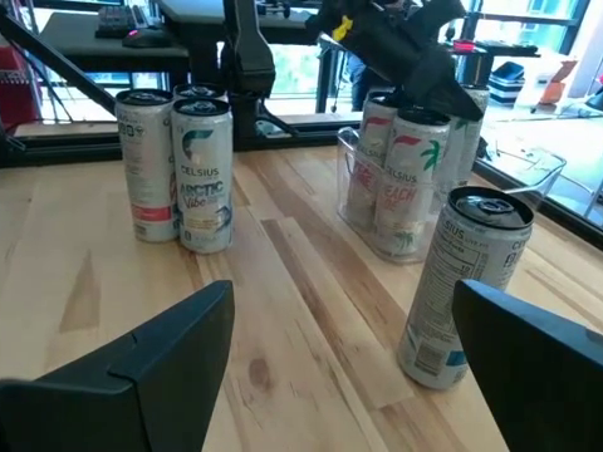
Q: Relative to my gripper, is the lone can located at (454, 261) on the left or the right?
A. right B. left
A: A. right
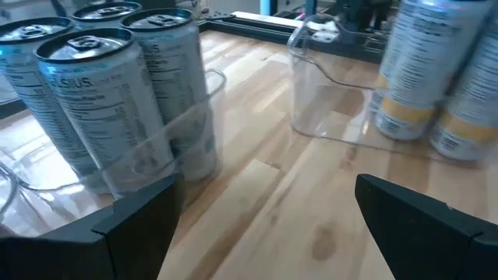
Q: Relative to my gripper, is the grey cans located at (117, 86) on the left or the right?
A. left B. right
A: A. left
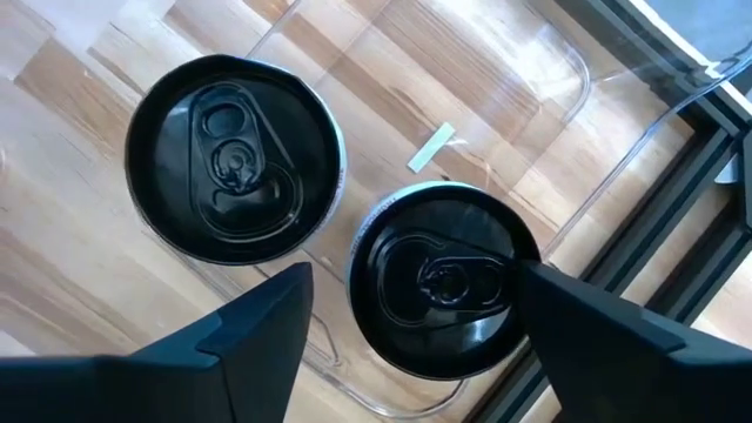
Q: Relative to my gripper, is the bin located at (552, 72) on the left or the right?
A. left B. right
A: B. right
